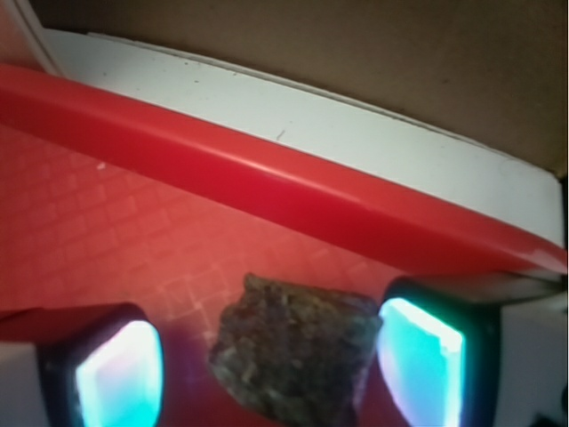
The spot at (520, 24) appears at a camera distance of 7 cm.
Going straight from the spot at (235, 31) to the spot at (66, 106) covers 6 cm.
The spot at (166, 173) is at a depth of 10 cm.
